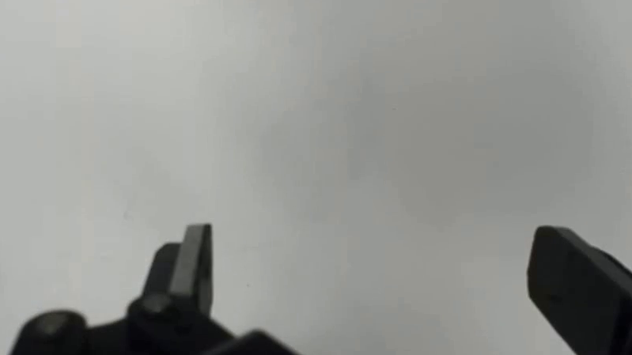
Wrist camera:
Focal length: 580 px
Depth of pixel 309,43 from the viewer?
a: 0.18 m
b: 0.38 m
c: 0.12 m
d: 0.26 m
b
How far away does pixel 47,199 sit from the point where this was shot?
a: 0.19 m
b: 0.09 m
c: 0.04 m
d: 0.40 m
d
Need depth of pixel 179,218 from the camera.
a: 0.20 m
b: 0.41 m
b
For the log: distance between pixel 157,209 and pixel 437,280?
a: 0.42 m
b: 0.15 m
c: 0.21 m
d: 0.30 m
c
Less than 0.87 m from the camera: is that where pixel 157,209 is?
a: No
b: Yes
b
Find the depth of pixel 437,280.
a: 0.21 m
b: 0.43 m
b
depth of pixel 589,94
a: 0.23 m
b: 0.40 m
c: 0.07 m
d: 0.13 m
b
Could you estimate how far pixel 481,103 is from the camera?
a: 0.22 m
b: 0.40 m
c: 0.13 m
b
